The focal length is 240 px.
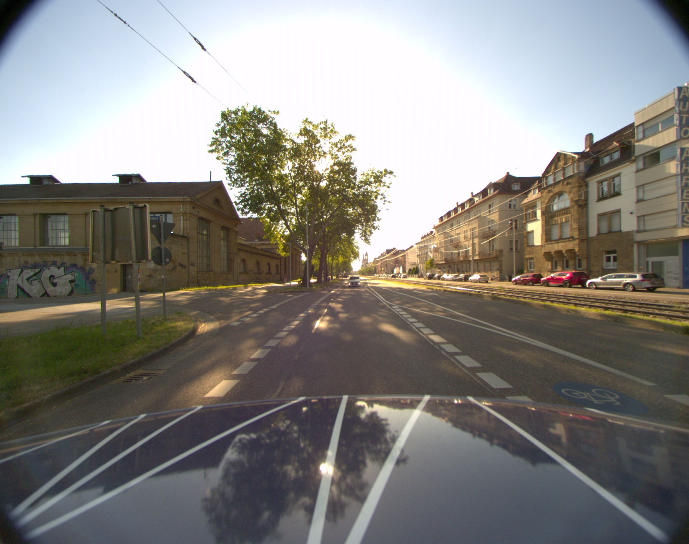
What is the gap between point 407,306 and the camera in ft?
36.5

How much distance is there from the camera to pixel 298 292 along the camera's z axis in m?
20.1

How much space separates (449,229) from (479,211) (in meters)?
14.6

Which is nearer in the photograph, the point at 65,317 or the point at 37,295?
the point at 65,317

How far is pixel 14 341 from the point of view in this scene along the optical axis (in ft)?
15.7

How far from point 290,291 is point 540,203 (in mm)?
36117

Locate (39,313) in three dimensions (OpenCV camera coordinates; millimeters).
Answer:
(-10585, 1349, 8361)

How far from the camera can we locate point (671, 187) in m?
19.9

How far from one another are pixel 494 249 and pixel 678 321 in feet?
126

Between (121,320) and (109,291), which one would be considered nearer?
(121,320)

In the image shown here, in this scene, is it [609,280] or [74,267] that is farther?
[609,280]

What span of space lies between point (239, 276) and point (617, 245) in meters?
41.3

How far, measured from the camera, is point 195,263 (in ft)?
72.2

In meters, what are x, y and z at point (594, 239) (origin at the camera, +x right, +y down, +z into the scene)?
(26.85, -3.83, 26.12)

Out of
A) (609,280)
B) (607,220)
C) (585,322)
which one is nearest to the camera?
(585,322)

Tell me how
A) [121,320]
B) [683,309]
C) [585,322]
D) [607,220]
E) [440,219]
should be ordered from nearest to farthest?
[585,322]
[121,320]
[683,309]
[607,220]
[440,219]

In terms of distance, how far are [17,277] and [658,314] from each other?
36148 millimetres

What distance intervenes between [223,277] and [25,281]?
525 inches

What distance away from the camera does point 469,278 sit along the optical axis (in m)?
46.3

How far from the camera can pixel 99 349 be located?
477 cm

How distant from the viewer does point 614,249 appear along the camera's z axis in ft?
79.2

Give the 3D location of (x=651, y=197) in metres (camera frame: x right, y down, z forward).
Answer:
(26.88, -6.79, 21.30)

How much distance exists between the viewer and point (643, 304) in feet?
39.7
